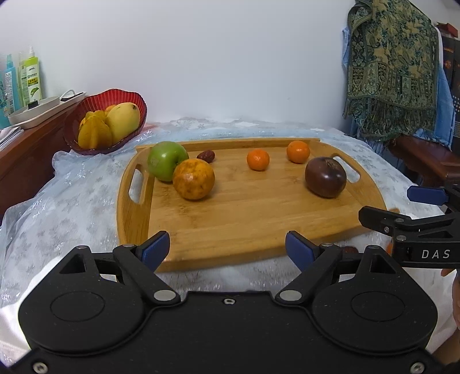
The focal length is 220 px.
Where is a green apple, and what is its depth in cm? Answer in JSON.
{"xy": [167, 160], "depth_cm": 27.9}
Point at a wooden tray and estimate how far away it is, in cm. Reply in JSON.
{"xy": [258, 219], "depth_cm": 25.4}
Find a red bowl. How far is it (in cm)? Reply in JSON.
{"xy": [94, 100], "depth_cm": 46.8}
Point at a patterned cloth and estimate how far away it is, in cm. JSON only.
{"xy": [391, 68], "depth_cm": 53.8}
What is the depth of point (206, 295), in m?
0.061
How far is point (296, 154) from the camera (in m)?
0.358
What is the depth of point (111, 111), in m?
0.394
